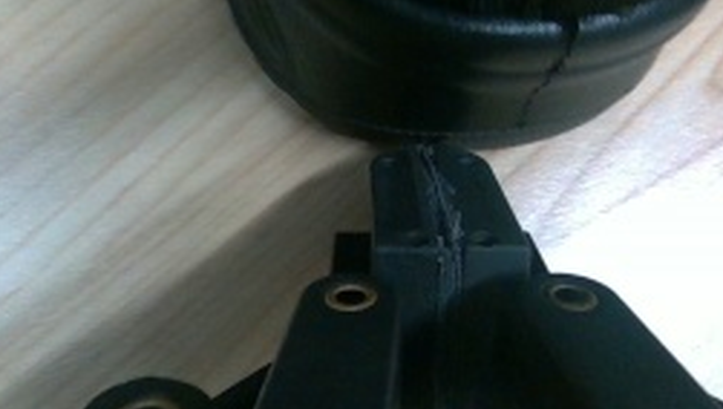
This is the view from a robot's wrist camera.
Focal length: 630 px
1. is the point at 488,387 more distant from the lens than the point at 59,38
Nope.
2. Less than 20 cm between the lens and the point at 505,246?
Yep.
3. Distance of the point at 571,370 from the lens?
Approx. 6.2 cm.
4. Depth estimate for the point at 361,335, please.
Approx. 6.7 cm.
